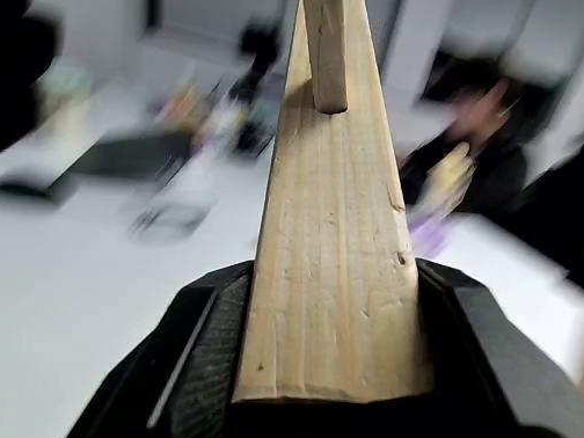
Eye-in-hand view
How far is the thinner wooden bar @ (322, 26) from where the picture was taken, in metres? 0.108 meters
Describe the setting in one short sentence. It looks like an indoor workspace with a cluttered white table and a person in the background.
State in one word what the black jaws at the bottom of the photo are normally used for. Gripping
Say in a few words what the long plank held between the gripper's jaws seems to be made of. Pale, unpainted wood
